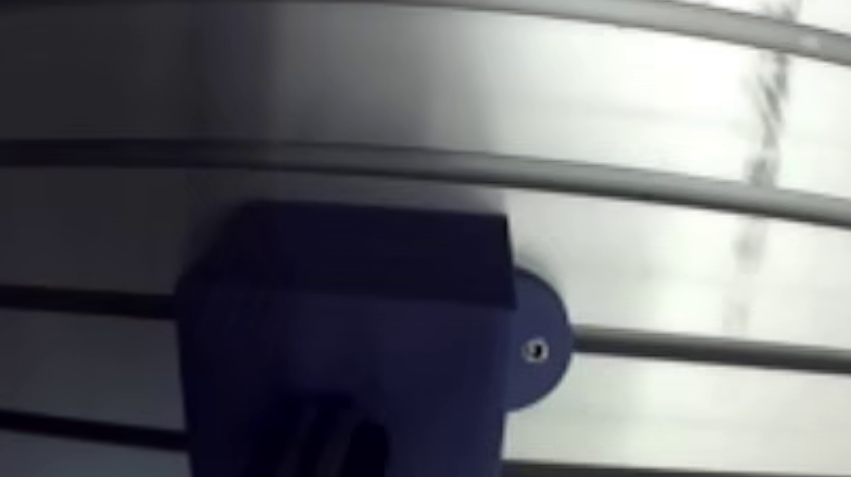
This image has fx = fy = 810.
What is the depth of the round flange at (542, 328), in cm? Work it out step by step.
True span ≈ 3.6 cm
Edges: (538, 401), (545, 281)
Span in the image = √((545 − 538)² + (401 − 281)²) = 120 px
Distance = focal length × true span / span in the image = 810 × 3.6 / 120 = 24.3 cm
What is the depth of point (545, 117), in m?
0.217
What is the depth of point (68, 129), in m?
0.216
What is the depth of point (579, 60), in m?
0.210
